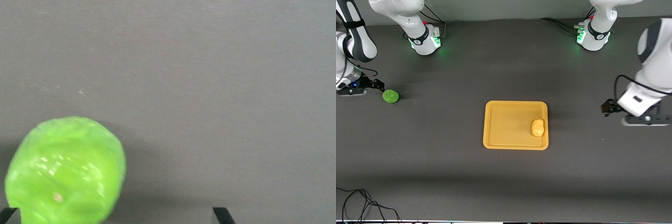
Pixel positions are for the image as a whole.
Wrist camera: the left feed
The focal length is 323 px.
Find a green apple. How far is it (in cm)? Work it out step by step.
Position in the image: (66, 177)
Edges: (15, 153), (116, 204)
Apparent size = sqrt((116 - 15)^2 + (204 - 153)^2) = 113 px
Real size ≈ 6.7 cm
Depth = focal length * real size / apparent size = 323 * 6.7 / 113 = 19.2 cm
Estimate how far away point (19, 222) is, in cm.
15.0
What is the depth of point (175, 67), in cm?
23.8
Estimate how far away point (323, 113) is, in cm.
24.9
